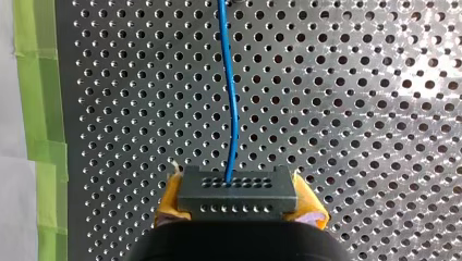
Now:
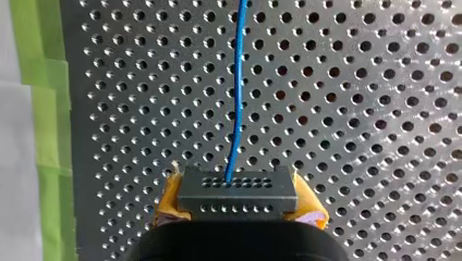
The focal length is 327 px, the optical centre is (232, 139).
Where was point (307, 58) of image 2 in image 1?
[253, 147]
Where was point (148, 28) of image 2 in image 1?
[133, 122]
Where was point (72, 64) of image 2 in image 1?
[71, 146]
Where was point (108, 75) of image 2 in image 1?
[100, 155]
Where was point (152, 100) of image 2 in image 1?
[134, 175]
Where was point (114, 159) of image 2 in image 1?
[103, 220]
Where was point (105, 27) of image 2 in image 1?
[99, 120]
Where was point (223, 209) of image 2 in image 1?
moved
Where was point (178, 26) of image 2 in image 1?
[156, 121]
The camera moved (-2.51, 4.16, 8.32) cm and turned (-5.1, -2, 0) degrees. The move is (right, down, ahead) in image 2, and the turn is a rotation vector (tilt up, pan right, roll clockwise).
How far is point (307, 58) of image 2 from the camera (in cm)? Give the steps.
Match in image 1: (253, 147)
Lens distortion: small
With the camera's turn undone = (253, 147) rotated by (5.1, 2, 0) degrees = (265, 118)
Disparity in y = 118 - 58 = 60 px
Pixels from centre = 118 - 139 = -21 px
Depth = (focal length * move down - pixels from centre * move ahead) / disparity = (327 * 4.16 - (-21) * 8.32) / 60 = (1360.32 - (-174.72)) / 60 = 1535.04 / 60 = 25.6 cm
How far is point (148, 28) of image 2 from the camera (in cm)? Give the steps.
Match in image 1: (133, 122)
Lens distortion: small
With the camera's turn undone = (133, 122) rotated by (5.1, 2, 0) degrees = (145, 93)
Disparity in y = 93 - 28 = 65 px
Pixels from centre = 93 - 139 = -46 px
Depth = (focal length * move down - pixels from centre * move ahead) / disparity = (327 * 4.16 - (-46) * 8.32) / 65 = (1360.32 - (-382.72)) / 65 = 1743.04 / 65 = 26.8 cm
